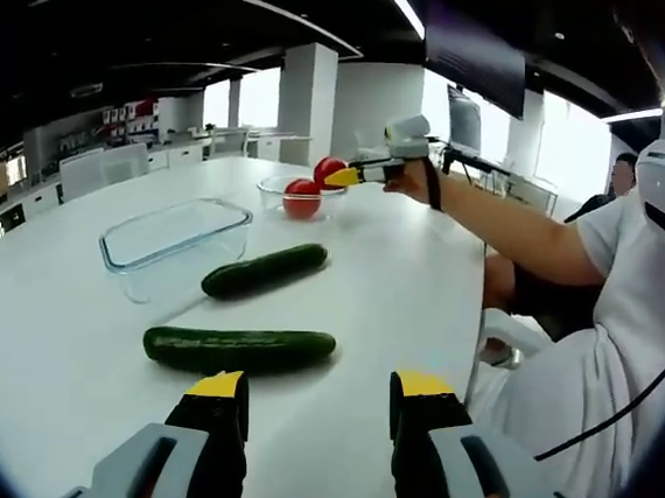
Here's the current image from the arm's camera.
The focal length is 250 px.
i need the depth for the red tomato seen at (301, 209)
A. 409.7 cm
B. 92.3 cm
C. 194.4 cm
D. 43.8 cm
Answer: D. 43.8 cm
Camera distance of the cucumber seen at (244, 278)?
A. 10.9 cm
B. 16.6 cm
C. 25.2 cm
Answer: C. 25.2 cm
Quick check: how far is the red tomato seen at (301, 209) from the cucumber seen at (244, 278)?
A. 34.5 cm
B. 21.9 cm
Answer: B. 21.9 cm
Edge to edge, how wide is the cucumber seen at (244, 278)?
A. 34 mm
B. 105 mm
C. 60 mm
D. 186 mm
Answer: A. 34 mm
